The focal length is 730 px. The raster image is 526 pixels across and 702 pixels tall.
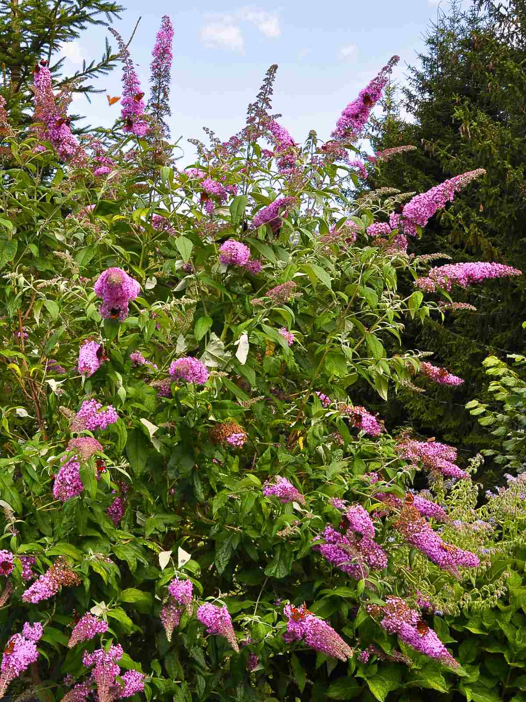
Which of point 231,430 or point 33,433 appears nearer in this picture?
point 231,430

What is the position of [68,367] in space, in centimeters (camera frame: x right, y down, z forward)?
(-84, 7, 317)

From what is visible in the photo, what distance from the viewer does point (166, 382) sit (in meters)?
2.62

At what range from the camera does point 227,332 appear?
3.03 m

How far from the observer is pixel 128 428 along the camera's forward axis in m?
2.68

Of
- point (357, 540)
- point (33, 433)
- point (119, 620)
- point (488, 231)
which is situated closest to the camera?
point (119, 620)

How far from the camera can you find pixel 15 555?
253 centimetres

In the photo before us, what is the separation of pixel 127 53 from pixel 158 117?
1.15 ft

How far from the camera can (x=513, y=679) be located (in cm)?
354

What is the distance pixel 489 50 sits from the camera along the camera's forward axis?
11523 mm

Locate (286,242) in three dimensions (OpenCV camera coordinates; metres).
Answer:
(0.11, -0.49, 3.30)

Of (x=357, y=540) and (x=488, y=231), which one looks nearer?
(x=357, y=540)

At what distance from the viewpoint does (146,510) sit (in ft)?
9.64

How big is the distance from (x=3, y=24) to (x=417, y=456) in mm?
8560

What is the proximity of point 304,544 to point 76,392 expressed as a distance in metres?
1.12

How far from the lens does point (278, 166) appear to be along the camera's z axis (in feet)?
11.3

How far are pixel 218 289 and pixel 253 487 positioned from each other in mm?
790

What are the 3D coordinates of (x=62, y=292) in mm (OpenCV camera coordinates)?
(-818, -238, 2994)

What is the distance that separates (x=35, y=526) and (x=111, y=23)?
8641mm

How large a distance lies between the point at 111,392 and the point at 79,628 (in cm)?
83

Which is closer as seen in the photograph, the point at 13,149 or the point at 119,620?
the point at 119,620

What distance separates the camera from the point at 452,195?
3121 mm

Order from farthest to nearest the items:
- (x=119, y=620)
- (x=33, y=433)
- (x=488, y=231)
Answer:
1. (x=488, y=231)
2. (x=33, y=433)
3. (x=119, y=620)
